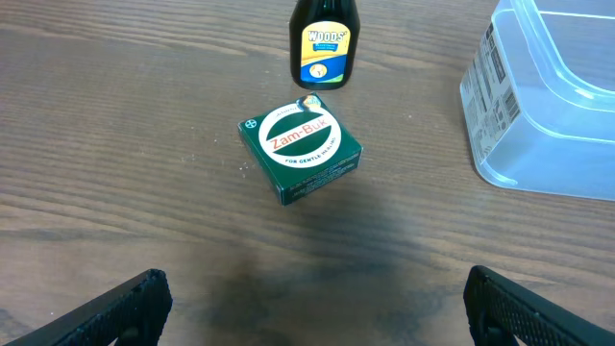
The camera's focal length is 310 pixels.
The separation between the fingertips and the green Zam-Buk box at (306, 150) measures 0.124 meters.
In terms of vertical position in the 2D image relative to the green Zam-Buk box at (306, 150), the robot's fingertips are further down.
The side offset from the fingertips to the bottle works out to 0.010 meters right.
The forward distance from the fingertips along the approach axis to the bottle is 0.175 meters.
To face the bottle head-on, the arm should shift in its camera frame up.
